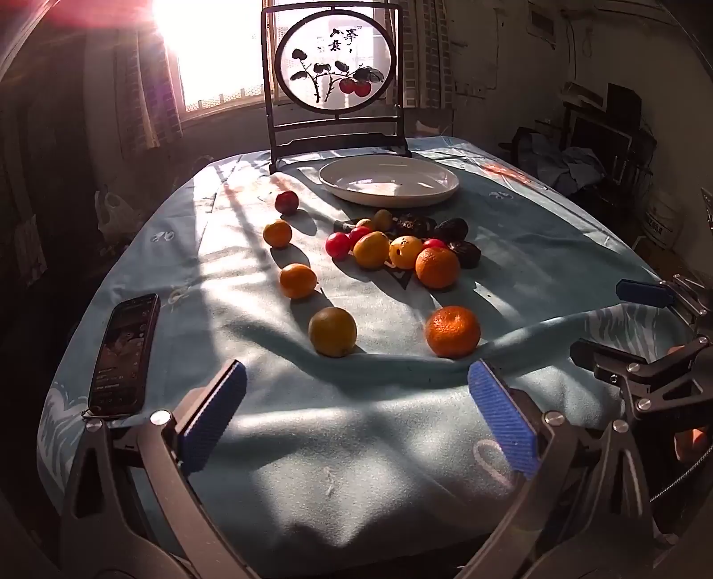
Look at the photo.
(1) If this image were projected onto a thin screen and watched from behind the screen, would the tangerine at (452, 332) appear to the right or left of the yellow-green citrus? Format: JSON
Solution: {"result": "left"}
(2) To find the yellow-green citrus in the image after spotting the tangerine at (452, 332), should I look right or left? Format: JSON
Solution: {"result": "left"}
